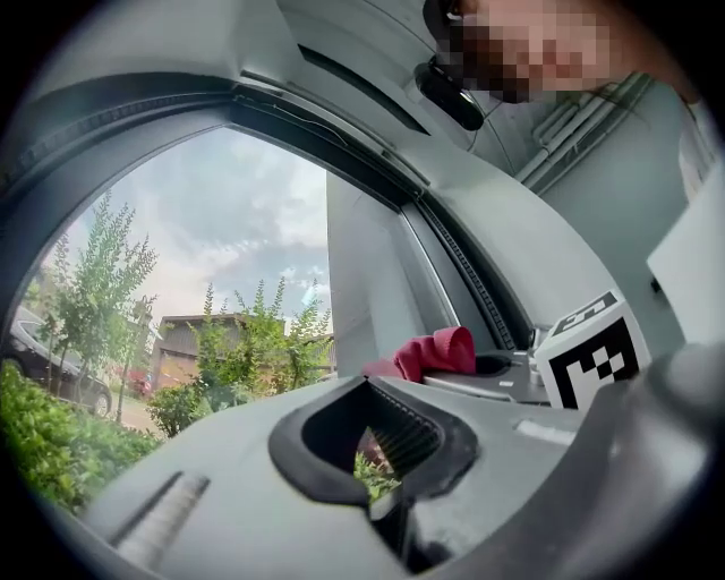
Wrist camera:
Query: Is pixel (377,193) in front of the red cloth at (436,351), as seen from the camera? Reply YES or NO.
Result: NO
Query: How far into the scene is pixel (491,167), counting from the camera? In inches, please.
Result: 16.2 in or so.
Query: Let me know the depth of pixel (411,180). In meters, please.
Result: 0.540 m or so.
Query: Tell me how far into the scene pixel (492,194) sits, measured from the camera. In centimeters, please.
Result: That's 40.6 cm.
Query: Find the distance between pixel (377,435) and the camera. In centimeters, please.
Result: About 7.1 cm from the camera.
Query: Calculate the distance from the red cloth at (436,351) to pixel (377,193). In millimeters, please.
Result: Best guess: 577 mm.
